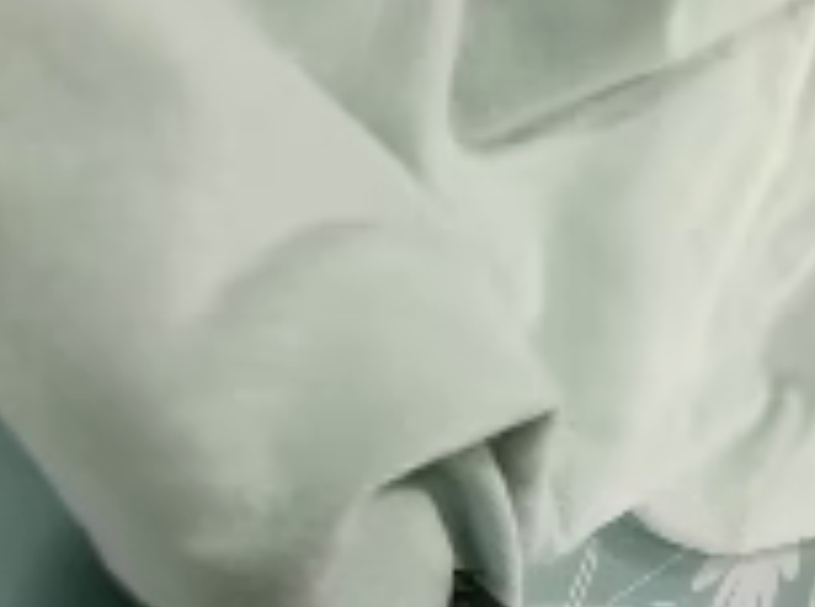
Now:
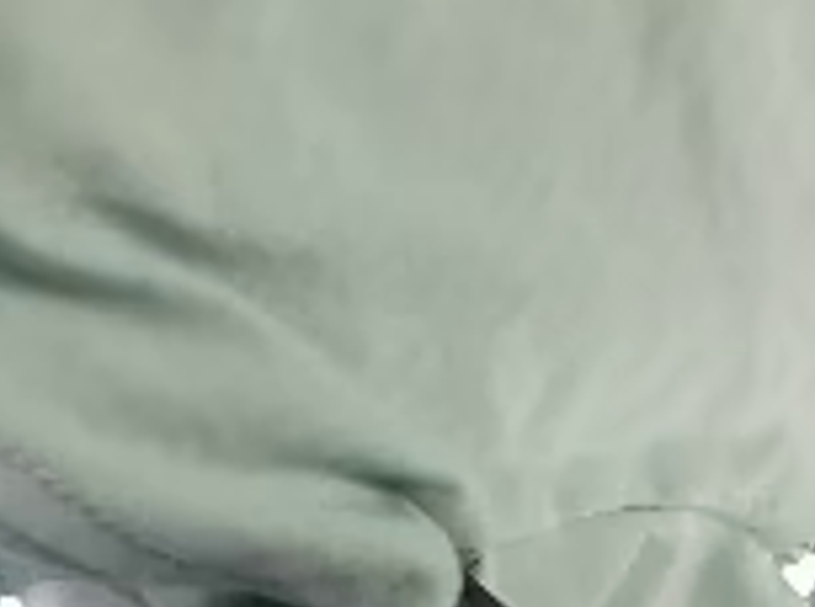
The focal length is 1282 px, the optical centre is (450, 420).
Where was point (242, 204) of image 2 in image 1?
out of view
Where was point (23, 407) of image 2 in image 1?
out of view
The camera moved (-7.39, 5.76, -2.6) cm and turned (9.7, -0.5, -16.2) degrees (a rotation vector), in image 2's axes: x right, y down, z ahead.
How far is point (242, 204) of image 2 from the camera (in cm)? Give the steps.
Match in image 1: out of view, so can't triangulate
Depth by eye ≈ 16.1 cm
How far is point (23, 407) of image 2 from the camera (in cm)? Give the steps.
Match in image 1: out of view, so can't triangulate
Depth by eye ≈ 14.8 cm
